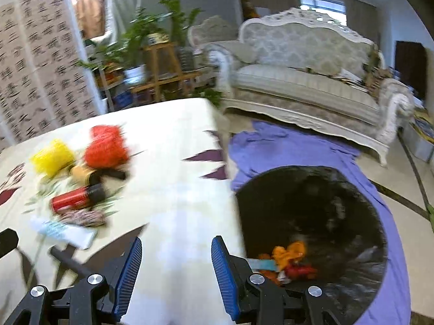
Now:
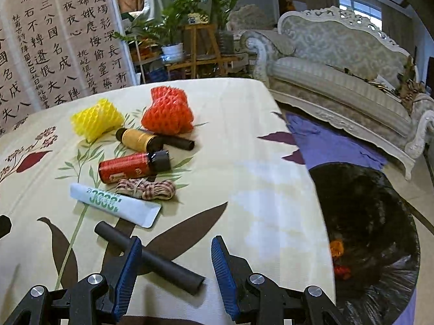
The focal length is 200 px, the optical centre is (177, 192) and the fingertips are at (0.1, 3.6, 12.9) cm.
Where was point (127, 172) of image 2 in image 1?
[72, 205]
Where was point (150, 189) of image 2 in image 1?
[85, 218]
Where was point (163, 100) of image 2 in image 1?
[99, 138]
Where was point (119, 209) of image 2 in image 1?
[65, 236]
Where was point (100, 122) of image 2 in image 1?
[55, 160]
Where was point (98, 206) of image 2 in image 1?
[51, 234]
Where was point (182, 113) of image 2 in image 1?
[114, 148]
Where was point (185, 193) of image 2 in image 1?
[115, 218]
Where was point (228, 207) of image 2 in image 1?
[147, 227]
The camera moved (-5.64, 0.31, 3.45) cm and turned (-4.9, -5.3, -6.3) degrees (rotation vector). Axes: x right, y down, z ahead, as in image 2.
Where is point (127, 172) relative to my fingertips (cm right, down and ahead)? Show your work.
Match in image 1: (72, 205)
Lens distortion: too large to triangulate
Estimated depth ~ 18.9 cm
Right of the camera = (x - centre x) * depth / focal length = (127 - 177) * 18.9 / 200 = -4.7 cm
Down from the camera = (y - centre y) * depth / focal length = (172 - 192) * 18.9 / 200 = -1.9 cm
Offset = (right, down, depth) - fingertips = (-4.7, -1.9, 18.9) - (0.1, 3.6, 12.9) = (-4.8, -5.5, 6.0) cm
If I closed now, would that point be between the fingertips? no
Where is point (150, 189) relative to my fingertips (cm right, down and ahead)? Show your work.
Match in image 1: (85, 218)
Lens distortion: too large to triangulate
Estimated depth ~ 16.9 cm
Right of the camera = (x - centre x) * depth / focal length = (150 - 177) * 16.9 / 200 = -2.3 cm
Down from the camera = (y - centre y) * depth / focal length = (189 - 192) * 16.9 / 200 = -0.3 cm
Offset = (right, down, depth) - fingertips = (-2.3, -0.3, 16.9) - (0.1, 3.6, 12.9) = (-2.4, -3.9, 4.0) cm
If I closed now, would that point be between the fingertips? no
